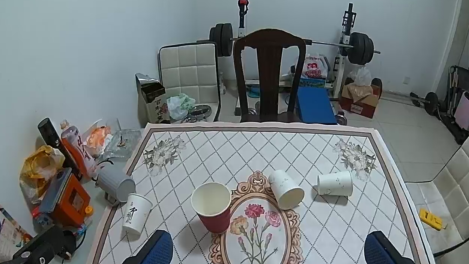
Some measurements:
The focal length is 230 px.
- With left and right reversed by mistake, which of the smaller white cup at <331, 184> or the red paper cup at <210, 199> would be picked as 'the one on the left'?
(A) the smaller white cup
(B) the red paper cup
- A
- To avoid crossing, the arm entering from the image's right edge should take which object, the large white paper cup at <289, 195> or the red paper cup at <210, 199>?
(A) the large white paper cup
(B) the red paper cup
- A
